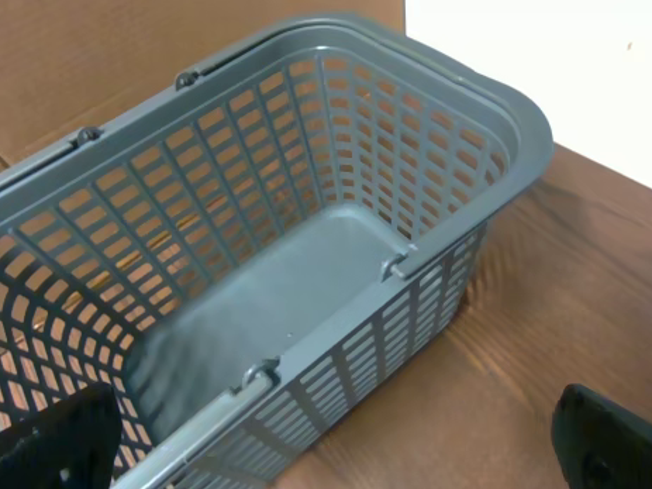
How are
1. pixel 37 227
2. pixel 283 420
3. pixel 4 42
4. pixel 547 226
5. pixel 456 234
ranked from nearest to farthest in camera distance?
1. pixel 456 234
2. pixel 283 420
3. pixel 37 227
4. pixel 4 42
5. pixel 547 226

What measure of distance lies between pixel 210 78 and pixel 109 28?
0.188 meters

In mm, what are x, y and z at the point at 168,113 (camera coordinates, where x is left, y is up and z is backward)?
(139, 115, -404)

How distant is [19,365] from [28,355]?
0.025m

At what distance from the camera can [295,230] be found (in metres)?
0.610

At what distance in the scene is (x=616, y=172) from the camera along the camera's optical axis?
619 mm

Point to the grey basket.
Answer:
(300,276)

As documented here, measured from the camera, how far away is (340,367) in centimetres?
32.9

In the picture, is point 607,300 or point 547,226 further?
point 547,226

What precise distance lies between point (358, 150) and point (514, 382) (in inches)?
12.15

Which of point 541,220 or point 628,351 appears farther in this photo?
point 541,220

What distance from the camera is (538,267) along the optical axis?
556 millimetres

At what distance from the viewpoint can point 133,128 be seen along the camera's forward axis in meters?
0.392

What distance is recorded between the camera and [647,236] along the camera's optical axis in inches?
21.87

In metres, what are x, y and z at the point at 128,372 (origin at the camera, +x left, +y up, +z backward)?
(0.232, -0.151, -0.537)

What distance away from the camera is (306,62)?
0.465 m

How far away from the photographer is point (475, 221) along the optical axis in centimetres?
27.5

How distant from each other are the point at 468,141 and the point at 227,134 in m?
0.237
